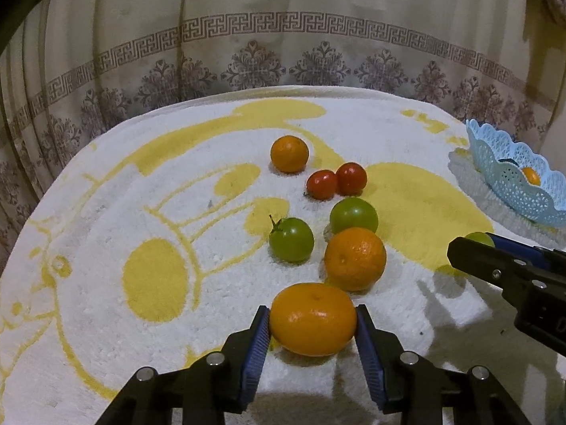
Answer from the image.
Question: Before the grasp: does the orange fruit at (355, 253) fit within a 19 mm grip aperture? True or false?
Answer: False.

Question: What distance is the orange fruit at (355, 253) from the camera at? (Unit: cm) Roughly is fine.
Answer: About 14 cm.

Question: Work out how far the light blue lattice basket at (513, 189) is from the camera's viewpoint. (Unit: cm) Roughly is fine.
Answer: About 19 cm.

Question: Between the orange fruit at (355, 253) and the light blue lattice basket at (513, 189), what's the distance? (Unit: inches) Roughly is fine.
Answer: About 8 in.

